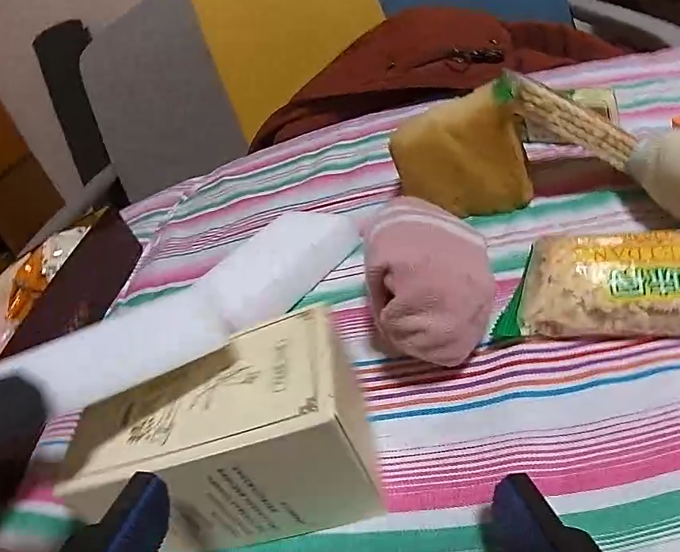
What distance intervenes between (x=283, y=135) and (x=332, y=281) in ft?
1.07

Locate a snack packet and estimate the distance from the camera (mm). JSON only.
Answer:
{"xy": [640, 288], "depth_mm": 151}

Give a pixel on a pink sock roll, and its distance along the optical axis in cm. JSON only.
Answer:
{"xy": [431, 288], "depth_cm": 15.7}

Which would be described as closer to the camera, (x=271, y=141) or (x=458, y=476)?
(x=458, y=476)

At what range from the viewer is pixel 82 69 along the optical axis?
1.07m

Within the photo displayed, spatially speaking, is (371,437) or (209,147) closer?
(371,437)

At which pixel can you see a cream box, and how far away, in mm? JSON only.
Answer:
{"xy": [237, 438], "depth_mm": 124}

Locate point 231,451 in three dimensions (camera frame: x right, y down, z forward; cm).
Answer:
(-2.9, 4.6, 12.2)

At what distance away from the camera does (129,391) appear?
0.16 metres

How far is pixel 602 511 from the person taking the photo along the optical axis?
111 mm

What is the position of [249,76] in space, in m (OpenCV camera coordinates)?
(-0.190, -0.439, 0.986)

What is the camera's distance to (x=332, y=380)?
13.4 cm

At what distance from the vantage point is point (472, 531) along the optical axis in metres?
0.12

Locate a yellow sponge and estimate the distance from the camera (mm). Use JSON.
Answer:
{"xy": [466, 161], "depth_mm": 250}

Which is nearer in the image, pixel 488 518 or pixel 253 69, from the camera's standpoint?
pixel 488 518

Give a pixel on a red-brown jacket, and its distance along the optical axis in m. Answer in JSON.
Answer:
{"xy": [434, 58], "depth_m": 0.450}

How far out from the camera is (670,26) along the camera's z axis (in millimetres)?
519

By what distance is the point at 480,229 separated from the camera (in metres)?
0.25

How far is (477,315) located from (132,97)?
1.15m

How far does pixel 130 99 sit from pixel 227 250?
942mm

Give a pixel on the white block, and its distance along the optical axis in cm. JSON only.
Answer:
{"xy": [142, 343], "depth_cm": 13.6}

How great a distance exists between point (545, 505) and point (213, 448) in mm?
87

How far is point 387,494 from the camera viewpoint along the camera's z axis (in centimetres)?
14.4
